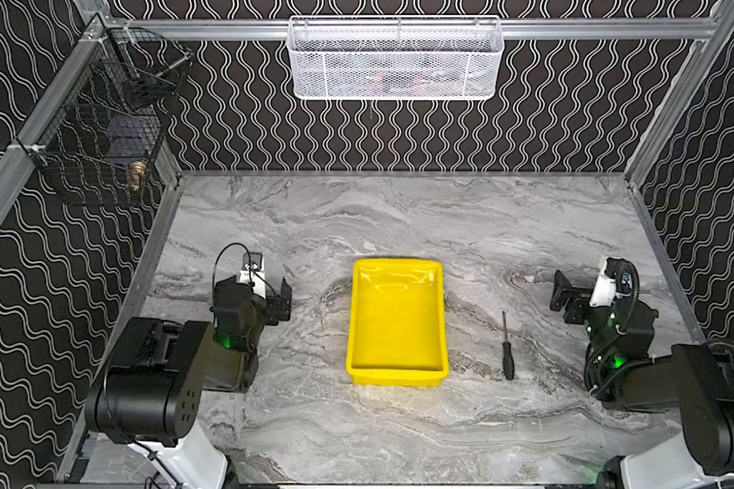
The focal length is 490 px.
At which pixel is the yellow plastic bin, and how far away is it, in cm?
(395, 336), 94.5 cm
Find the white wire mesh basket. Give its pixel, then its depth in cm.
(466, 65), 88.1 cm
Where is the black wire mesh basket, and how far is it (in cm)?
(100, 125), 96.1 cm
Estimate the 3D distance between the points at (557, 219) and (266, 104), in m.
0.74
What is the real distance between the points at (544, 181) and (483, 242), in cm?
26.1
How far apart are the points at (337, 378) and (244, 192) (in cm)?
53.2
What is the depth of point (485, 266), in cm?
106.2
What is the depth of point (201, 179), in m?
1.23
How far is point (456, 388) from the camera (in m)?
0.89
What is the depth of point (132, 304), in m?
1.04
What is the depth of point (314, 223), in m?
1.15
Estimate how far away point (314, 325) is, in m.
0.97
